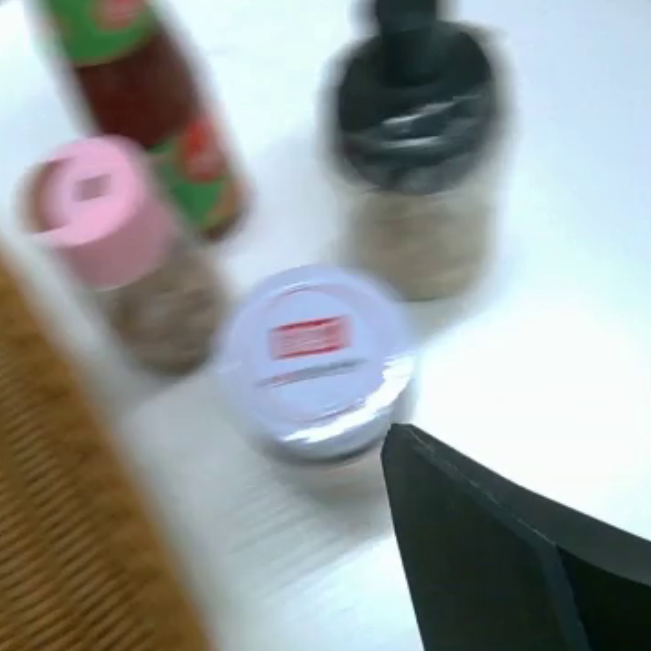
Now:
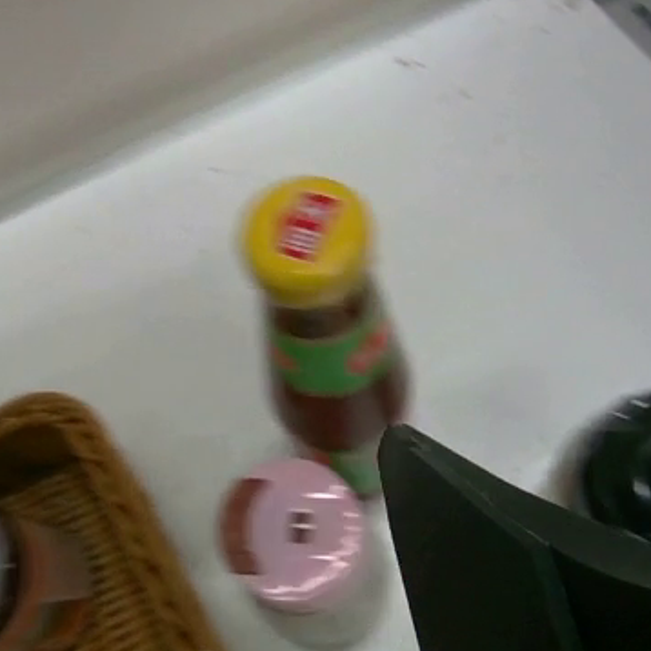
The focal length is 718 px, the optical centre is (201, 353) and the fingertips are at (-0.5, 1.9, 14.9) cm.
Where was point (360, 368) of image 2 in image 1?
[115, 23]
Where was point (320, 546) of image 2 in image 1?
[115, 197]
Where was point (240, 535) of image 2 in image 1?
[44, 203]
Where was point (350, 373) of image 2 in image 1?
[108, 29]
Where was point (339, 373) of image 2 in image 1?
[97, 29]
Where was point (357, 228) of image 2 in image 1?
out of view
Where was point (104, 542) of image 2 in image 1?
out of view
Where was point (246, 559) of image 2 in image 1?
[47, 219]
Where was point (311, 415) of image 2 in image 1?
[100, 96]
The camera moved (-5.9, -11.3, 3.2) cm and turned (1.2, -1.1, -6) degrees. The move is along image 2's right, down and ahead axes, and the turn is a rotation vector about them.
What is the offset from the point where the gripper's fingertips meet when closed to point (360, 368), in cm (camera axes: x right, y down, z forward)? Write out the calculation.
Same point in image 1: (115, 23)
Lens distortion: small
With the camera's turn undone = (115, 23) rotated by (-1.2, 1.1, 6) degrees = (163, 35)
Disparity in y = 35 - 368 = -333 px
Pixels from centre = 35 - 353 = -318 px
Depth = (focal length · move down - pixels from centre · move ahead) / disparity = (718 · (-11.3) - (-318) · 3.2) / (-333) = (-8113.4 - (-1017.6)) / (-333) = -7095.8 / (-333) = 21.3 cm
Right of the camera = (x - centre x) · depth / focal length = (360 - 201) · 21.3 / 718 = 4.7 cm
Down from the camera = (y - centre y) · depth / focal length = (368 - 353) · 21.3 / 718 = 0.4 cm
Offset = (right, down, depth) - fingertips = (4.7, 0.4, 21.3) - (-0.5, 1.9, 14.9) = (5.2, -1.5, 6.4) cm
Would closing now pinch that exact spot? no
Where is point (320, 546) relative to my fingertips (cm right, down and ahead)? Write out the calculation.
Same point in image 1: (115, 197)
Lens distortion: small
With the camera's turn undone = (115, 197) rotated by (-1.2, 1.1, 6) degrees = (145, 206)
Disparity in y = 206 - 546 = -340 px
Pixels from centre = 206 - 353 = -147 px
Depth = (focal length · move down - pixels from centre · move ahead) / disparity = (718 · (-11.3) - (-147) · 3.2) / (-340) = (-8113.4 - (-470.4)) / (-340) = -7643 / (-340) = 22.5 cm
Right of the camera = (x - centre x) · depth / focal length = (320 - 201) · 22.5 / 718 = 3.7 cm
Down from the camera = (y - centre y) · depth / focal length = (546 - 353) · 22.5 / 718 = 6.0 cm
Offset = (right, down, depth) - fingertips = (3.7, 6.0, 22.5) - (-0.5, 1.9, 14.9) = (4.2, 4.1, 7.6) cm
Would closing now pinch that exact spot? no
